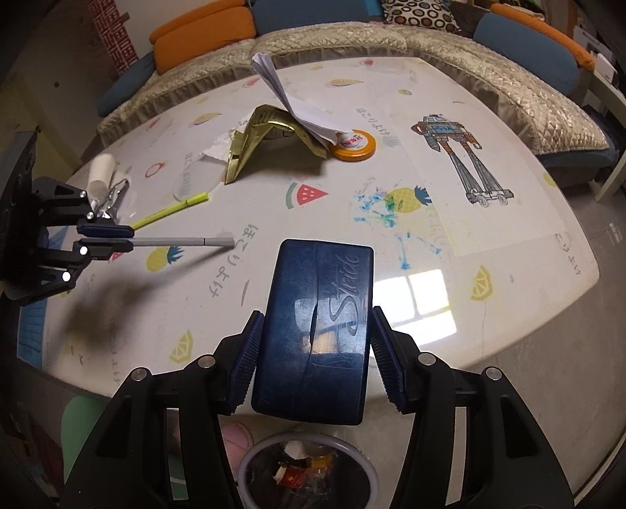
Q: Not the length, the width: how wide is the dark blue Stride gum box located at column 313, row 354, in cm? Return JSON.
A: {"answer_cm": 5}
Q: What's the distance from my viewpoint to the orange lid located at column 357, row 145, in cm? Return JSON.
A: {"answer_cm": 27}
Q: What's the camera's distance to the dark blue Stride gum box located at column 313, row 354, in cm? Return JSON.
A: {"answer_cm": 10}
